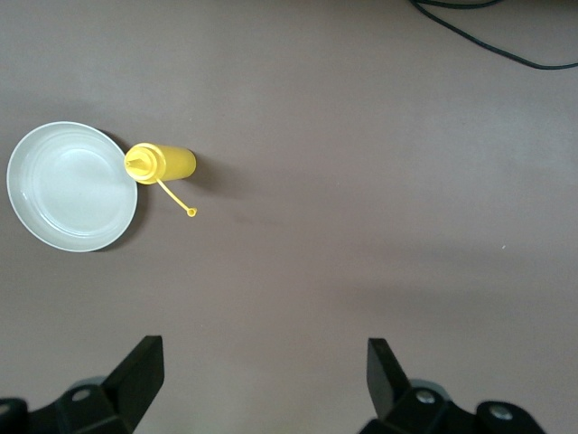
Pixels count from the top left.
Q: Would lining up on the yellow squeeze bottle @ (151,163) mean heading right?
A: no
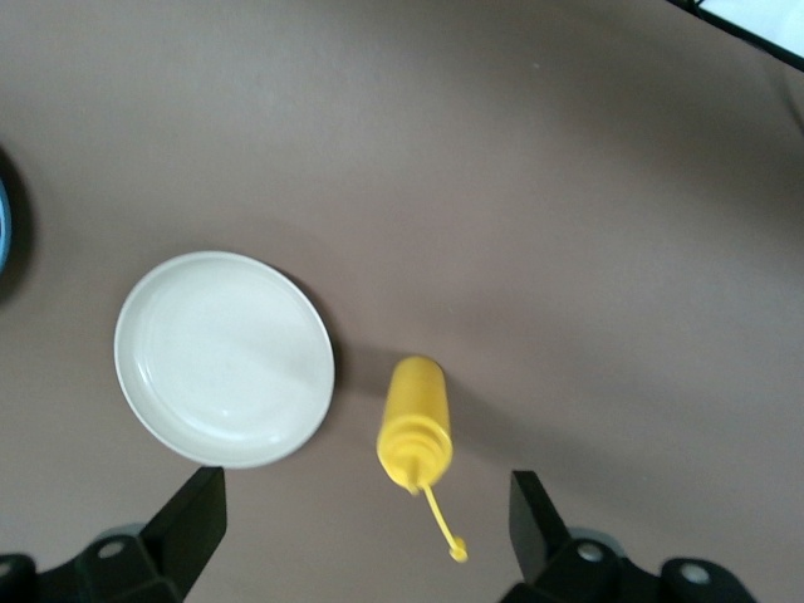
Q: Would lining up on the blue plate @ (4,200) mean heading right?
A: no
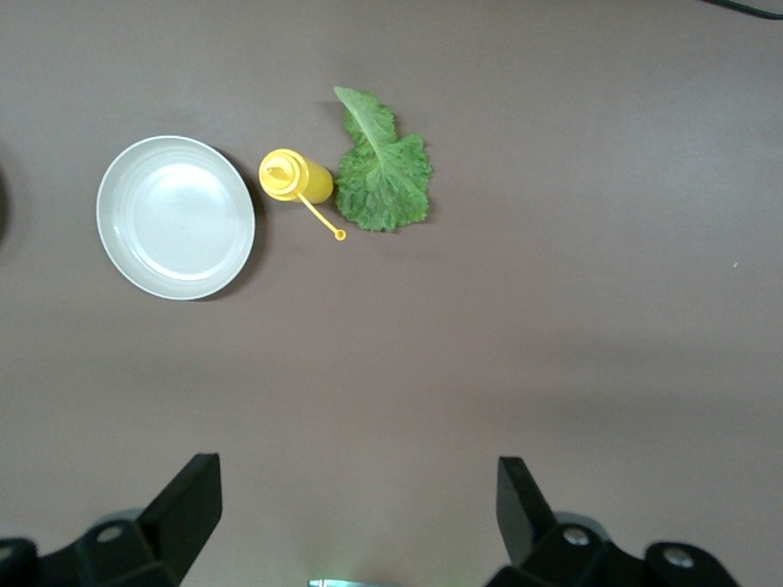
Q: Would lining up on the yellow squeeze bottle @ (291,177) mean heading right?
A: no
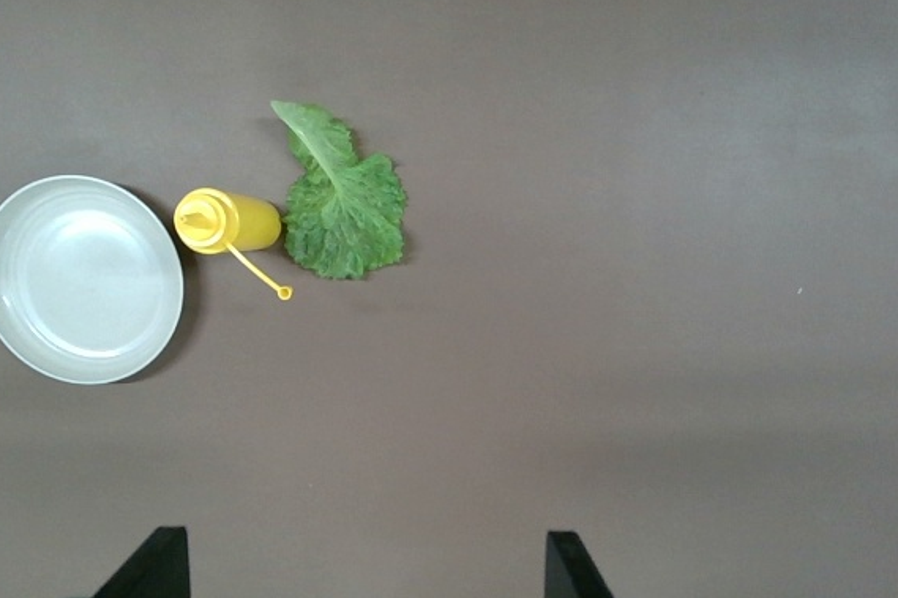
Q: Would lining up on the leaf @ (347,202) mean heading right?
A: no
